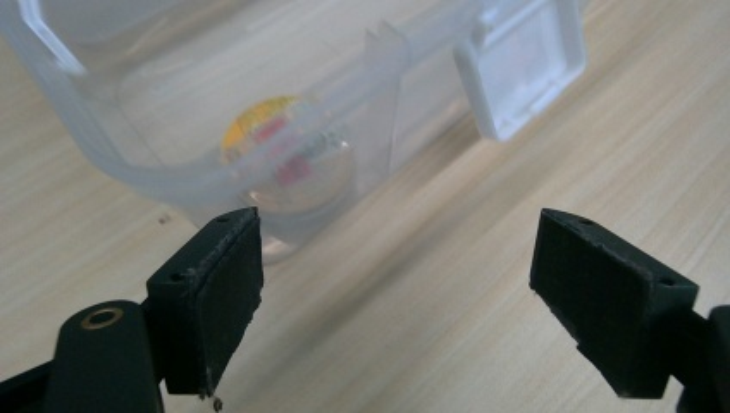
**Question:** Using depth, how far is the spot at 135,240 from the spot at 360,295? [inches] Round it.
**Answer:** ~5 in

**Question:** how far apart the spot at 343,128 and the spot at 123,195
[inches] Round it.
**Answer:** ~5 in

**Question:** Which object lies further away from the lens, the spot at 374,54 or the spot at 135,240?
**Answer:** the spot at 374,54

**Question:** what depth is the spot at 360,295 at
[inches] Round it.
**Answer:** ~8 in

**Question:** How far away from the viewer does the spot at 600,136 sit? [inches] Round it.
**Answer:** ~9 in

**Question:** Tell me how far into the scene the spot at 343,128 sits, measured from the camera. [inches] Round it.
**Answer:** ~9 in

